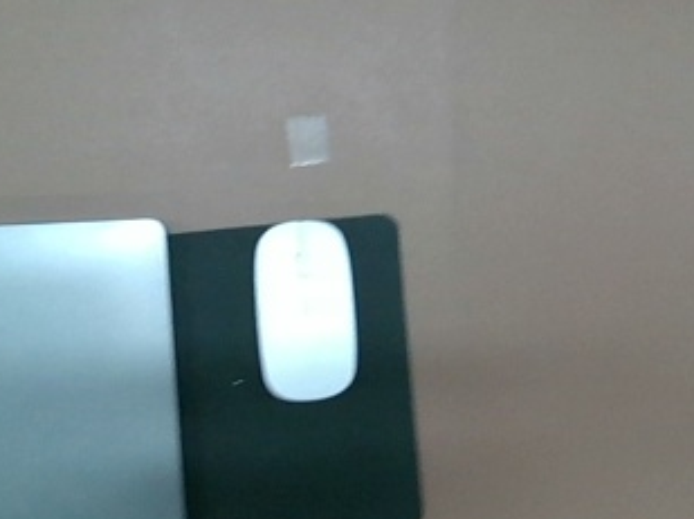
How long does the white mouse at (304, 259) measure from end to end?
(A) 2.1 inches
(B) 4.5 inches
(B) 4.5 inches
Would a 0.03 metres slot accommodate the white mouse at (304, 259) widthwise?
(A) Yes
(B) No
(B) No
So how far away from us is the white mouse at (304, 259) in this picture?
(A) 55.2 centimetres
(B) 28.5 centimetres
(A) 55.2 centimetres
